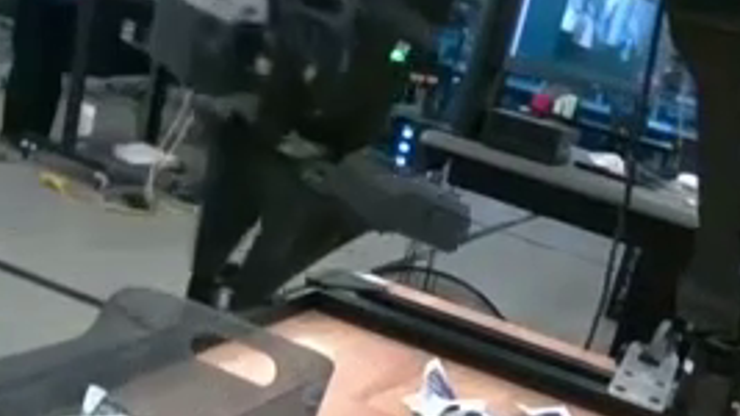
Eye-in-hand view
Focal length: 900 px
Q: Can you tell me whether the spot at pixel (117, 209) or the spot at pixel (231, 23) is closer to the camera?
A: spot at pixel (231, 23)
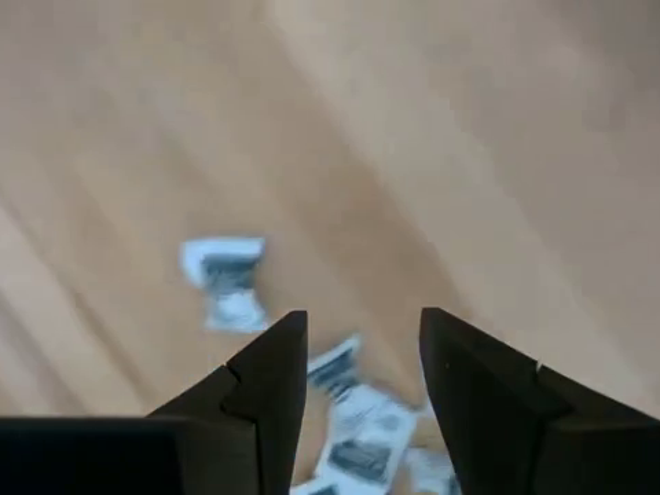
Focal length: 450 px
Q: Can you tell me whether the spot at pixel (484, 436) or the spot at pixel (497, 57) is closer to the camera?
A: spot at pixel (484, 436)
